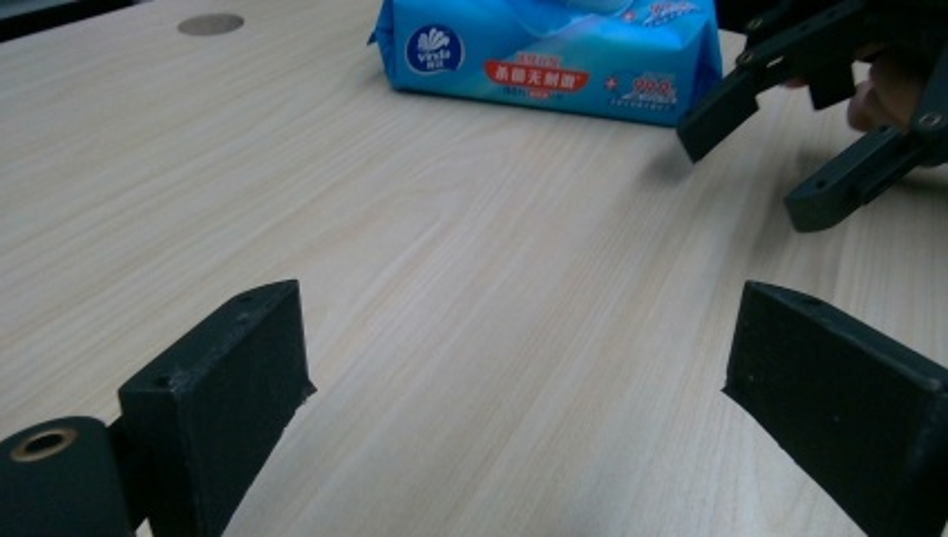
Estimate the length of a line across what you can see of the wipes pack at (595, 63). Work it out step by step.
Physical size ≈ 20.0 cm
Endpoints: (383, 63), (721, 63)
Size in pixels = 721 - 383 = 338 px
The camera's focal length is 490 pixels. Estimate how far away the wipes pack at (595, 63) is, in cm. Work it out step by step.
Distance = focal length * physical size / size in pixels = 490 * 20.0 / 338 = 29.0 cm
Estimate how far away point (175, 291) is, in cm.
19.6
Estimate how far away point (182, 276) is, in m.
0.20
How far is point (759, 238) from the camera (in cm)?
23.1
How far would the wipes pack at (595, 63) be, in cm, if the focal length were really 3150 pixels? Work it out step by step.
Distance = focal length * physical size / size in pixels = 3150 * 20.0 / 338 = 186.4 cm
